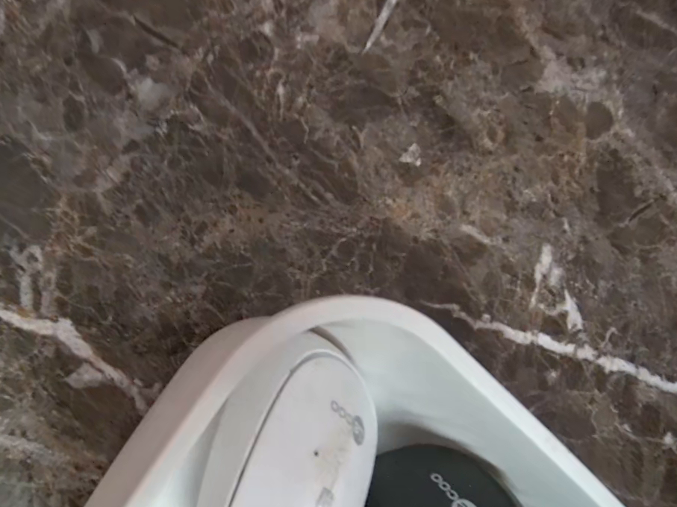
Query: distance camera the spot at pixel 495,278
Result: approximately 256 mm
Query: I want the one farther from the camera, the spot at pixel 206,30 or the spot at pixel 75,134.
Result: the spot at pixel 206,30
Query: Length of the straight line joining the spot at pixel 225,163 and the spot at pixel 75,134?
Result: approximately 55 mm
